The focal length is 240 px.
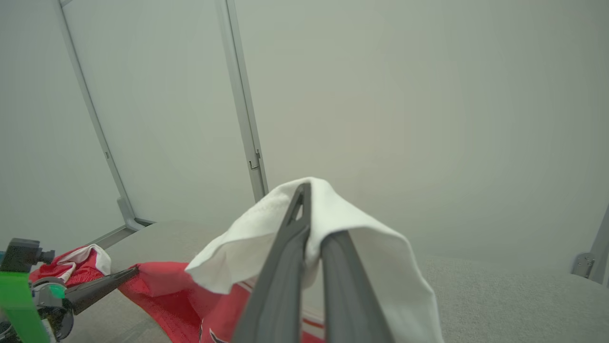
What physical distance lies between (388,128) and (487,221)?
341 millimetres

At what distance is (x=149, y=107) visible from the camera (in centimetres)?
96.9

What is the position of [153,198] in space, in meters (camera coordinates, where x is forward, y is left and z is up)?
(1.206, 0.776, -0.141)

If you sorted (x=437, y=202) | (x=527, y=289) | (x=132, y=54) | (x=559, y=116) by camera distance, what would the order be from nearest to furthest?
(x=527, y=289), (x=559, y=116), (x=437, y=202), (x=132, y=54)

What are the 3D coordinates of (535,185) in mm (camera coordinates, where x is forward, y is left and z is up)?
(519, -525, -33)

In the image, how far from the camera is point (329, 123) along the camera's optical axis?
67.7 centimetres

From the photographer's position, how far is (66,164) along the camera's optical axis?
1.056 m

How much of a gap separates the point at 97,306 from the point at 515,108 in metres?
0.894

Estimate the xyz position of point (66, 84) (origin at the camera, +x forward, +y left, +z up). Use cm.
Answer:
(102.9, 108.6, 39.7)

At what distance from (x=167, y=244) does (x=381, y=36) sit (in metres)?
0.709

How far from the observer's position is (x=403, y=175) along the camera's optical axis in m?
0.640

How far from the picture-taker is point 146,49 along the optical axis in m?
0.868

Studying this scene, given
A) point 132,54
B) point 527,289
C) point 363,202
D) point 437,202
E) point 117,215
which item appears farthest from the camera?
point 117,215

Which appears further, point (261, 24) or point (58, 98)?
point (58, 98)

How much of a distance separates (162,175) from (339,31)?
38.38 inches

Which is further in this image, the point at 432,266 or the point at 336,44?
the point at 336,44

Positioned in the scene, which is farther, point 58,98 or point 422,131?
point 58,98

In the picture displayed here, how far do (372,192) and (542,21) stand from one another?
50.9cm

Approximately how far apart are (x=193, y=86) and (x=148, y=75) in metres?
0.240

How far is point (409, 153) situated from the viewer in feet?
2.011

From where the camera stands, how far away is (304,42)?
2.061ft

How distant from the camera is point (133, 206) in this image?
4.340ft

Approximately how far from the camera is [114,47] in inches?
36.91
